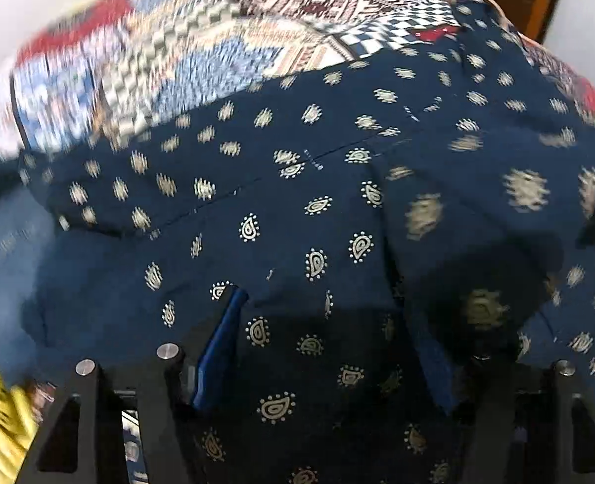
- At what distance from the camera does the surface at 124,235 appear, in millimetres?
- 157 mm
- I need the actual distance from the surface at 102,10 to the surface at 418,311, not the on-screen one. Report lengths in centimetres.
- 66.4 cm
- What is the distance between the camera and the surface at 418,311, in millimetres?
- 94 mm
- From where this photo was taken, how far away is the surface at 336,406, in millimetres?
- 98 mm
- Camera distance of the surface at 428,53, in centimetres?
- 15.0 cm
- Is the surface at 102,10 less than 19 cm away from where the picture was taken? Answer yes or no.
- No
